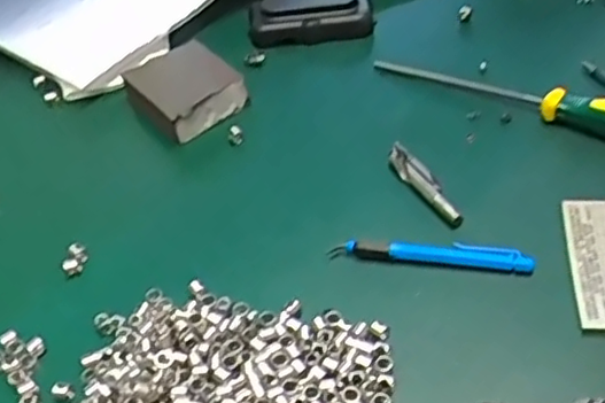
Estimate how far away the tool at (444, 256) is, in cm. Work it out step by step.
Opposite edges: (337, 245), (534, 263)
True span across the view ≈ 12.5 cm
Apparent span = √((534 - 337)² + (263 - 245)²) = 198 px
Focal length ≈ 740 px
Distance = focal length × true span / apparent span = 740 × 12.5 / 198 = 46.7 cm
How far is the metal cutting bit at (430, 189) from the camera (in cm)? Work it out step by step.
Opposite edges: (390, 150), (462, 222)
True span across the view ≈ 7.0 cm
Apparent span = √((462 - 390)² + (222 - 150)²) = 102 px
Distance = focal length × true span / apparent span = 740 × 7.0 / 102 = 50.8 cm
